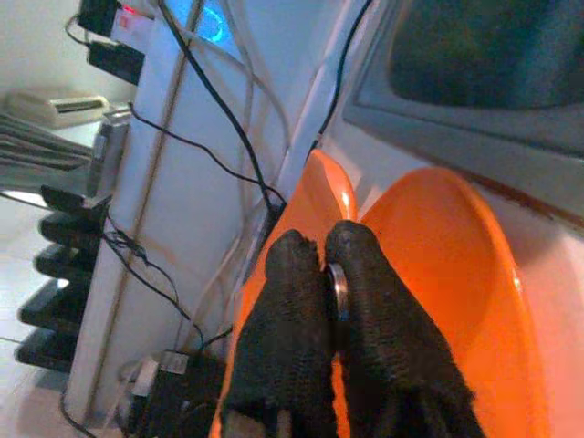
what depth is point column 401, row 326 at 63 mm.
Estimate the true distance between point column 253, row 64 and point column 557, row 323. 430 mm.
Please determine how far apart point column 565, row 289 and point column 107, row 270 are. 562 mm.
Can you estimate how far point column 111, row 170 is from point column 401, row 326? 471 mm.
